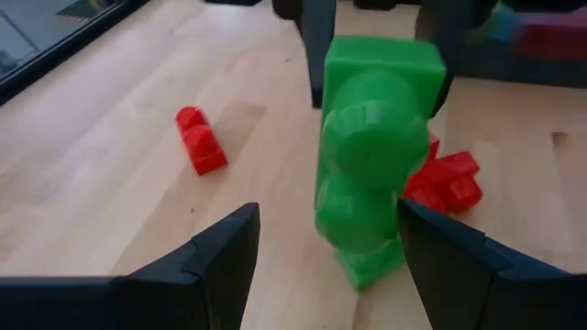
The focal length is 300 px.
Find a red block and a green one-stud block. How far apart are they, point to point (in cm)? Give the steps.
Red block: pixel (203, 147), depth ≈ 27.0 cm
Green one-stud block: pixel (383, 76), depth ≈ 7.6 cm
Difference in the image plane ≈ 10.7 cm
Depth difference = 27.0 - 7.6 = 19.4 cm
Distance = sqrt(difference in the image plane^2 + depth difference^2) = sqrt(10.7^2 + 19.4^2) = 22.2 cm
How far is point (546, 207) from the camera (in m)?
0.24
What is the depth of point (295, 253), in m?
0.23
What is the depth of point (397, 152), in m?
0.07
